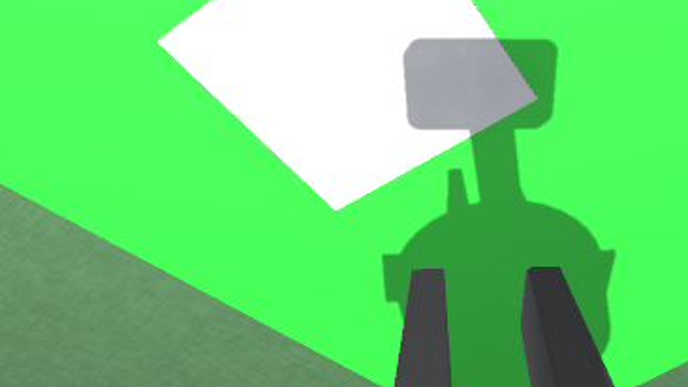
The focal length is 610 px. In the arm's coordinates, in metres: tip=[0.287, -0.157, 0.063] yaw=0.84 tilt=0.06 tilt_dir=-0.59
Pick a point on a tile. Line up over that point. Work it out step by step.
Tile: at (352, 49)
Spot straight below the gripper: (445, 6)
Gap right in the image ~ -0.030 m
Gap up in the image ~ -0.015 m
Image right, in the arm's axes = (cos(yaw), sin(yaw)) = (cos(0.84), sin(0.84)) = (0.667, 0.745)
Image up, in the arm's axes = (-sin(yaw), cos(yaw)) = (-0.745, 0.667)
Move = gap right * image right + gap up * image up = -0.030 * (0.667, 0.745) + (-0.015) * (-0.745, 0.667) = (-0.009, -0.032) m
Target = tip + move = (0.287, -0.157) + (-0.009, -0.032) = (0.278, -0.189) m
Distance to move = sqrt((-0.009)**2 + (-0.032)**2) = 0.033 m
Lined up before moving (within 0.02 m)? 0.033 >= 0.02, so no
